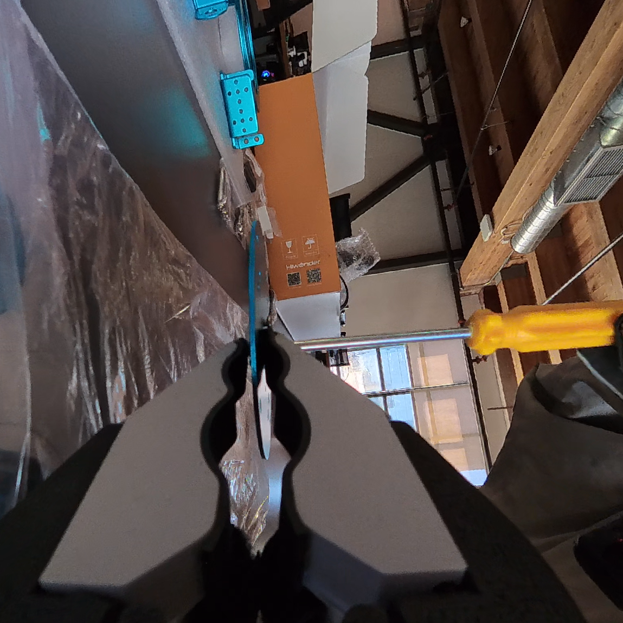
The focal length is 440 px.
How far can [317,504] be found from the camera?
0.07 m

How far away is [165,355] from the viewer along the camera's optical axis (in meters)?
0.18

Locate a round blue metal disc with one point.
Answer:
(255,276)

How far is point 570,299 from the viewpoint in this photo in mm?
4957

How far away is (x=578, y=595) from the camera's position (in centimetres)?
27.2

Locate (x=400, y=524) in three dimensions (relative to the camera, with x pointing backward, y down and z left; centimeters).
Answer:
(-7.0, 3.6, -1.5)

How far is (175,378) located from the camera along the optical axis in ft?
0.61

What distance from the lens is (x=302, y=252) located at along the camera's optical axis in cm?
55.3

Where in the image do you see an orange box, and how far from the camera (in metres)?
[296,192], 0.573 metres

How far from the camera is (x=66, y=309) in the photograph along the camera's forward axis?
11.5 centimetres

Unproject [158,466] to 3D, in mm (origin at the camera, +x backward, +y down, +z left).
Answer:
(-77, 30, 30)

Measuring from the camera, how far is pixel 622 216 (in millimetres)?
4057

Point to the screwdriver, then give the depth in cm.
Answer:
[558,324], 17.8 cm
